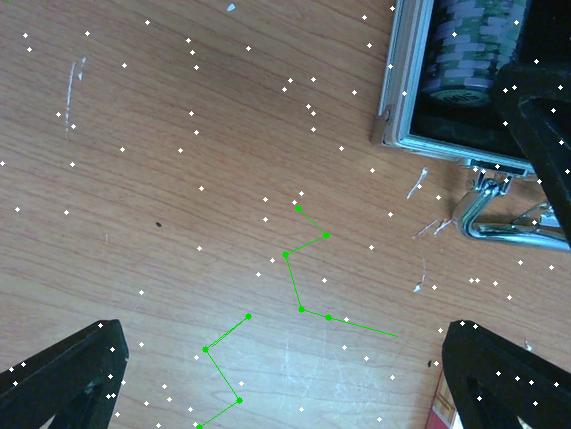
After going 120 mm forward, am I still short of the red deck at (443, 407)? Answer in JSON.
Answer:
{"value": false}
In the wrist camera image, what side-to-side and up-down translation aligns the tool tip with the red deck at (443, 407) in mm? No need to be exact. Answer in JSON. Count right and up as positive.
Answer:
{"right_mm": 93, "up_mm": -114}
